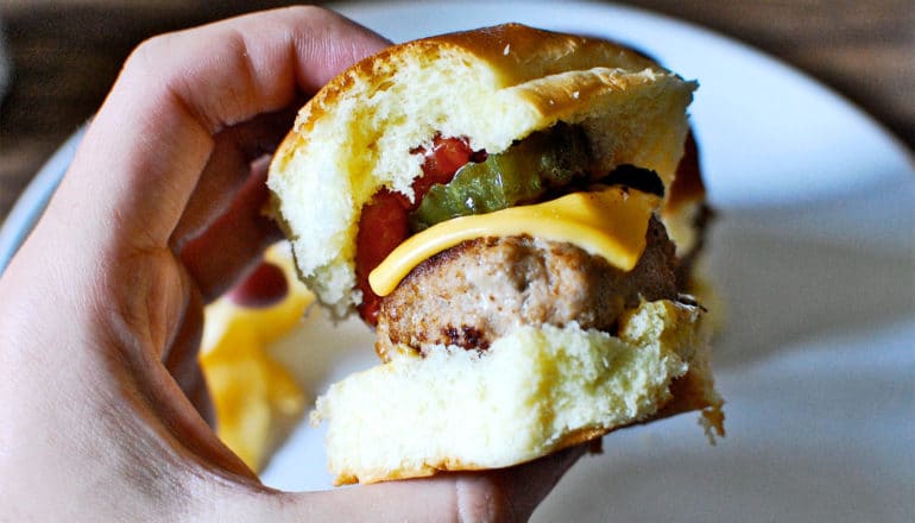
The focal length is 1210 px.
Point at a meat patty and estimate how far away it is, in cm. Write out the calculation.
Pixel: (518, 291)
Endpoints: (380, 313), (675, 265)
Size in pixels = sqrt((675 - 380)^2 + (313 - 265)^2) = 299 px
Real size: about 4.7 cm
Depth = focal length * real size / size in pixels = 1210 * 4.7 / 299 = 19.0 cm
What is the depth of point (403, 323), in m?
0.20
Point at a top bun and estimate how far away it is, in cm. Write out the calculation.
Pixel: (471, 109)
Endpoints: (271, 184), (674, 74)
Size in pixels = sqrt((674 - 271)^2 + (184 - 74)^2) = 418 px
Real size: about 7.0 cm
Depth = focal length * real size / size in pixels = 1210 * 7.0 / 418 = 20.3 cm
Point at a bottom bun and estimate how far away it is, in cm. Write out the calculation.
Pixel: (515, 396)
Endpoints: (326, 442), (707, 353)
Size in pixels = sqrt((707 - 326)^2 + (442 - 353)^2) = 391 px
Real size: about 6.0 cm
Depth = focal length * real size / size in pixels = 1210 * 6.0 / 391 = 18.6 cm
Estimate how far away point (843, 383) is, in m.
0.28
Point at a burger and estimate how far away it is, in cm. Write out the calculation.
Pixel: (499, 249)
Endpoints: (488, 27), (510, 462)
Size in pixels = sqrt((510 - 488)^2 + (462 - 27)^2) = 436 px
Real size: about 7.1 cm
Depth = focal length * real size / size in pixels = 1210 * 7.1 / 436 = 19.7 cm
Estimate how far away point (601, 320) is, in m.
0.19
